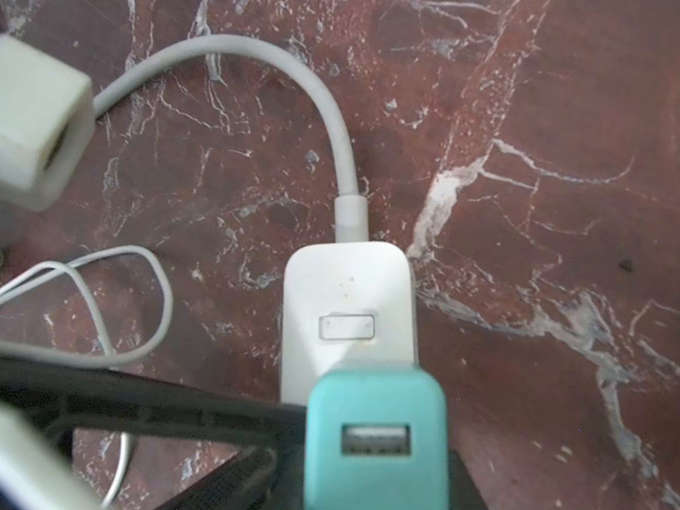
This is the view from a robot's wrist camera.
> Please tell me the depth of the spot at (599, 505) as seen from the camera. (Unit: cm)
About 12.0 centimeters.
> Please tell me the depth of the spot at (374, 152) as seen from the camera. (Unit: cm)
About 16.2 centimeters.
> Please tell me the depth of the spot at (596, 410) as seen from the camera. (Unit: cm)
About 12.4 centimeters.
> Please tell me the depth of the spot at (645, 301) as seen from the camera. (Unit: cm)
About 12.3 centimeters.
